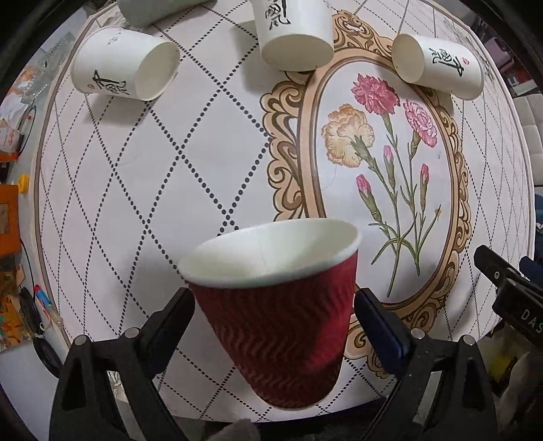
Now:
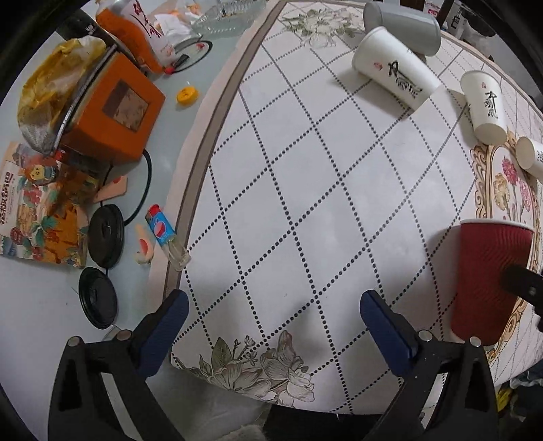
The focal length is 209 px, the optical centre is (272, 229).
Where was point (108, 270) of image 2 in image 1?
[44, 335]
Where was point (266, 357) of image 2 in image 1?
hidden
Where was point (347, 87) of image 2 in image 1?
[96, 116]
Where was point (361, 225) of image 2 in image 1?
[117, 272]
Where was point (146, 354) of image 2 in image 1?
on the gripper
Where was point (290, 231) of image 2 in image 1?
[85, 289]
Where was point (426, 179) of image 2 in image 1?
[167, 191]
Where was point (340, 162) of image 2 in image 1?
[90, 215]
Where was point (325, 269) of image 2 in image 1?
[113, 315]
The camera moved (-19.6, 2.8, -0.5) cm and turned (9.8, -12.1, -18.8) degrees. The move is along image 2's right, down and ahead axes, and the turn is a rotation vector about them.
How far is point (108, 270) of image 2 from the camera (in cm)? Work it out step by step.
Same point in image 1: (44, 335)
Lens distortion: too large to triangulate
Depth by eye ≈ 23.0 cm
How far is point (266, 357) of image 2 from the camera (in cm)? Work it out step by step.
Same point in image 1: hidden, so can't triangulate
Depth by eye ≈ 17.5 cm
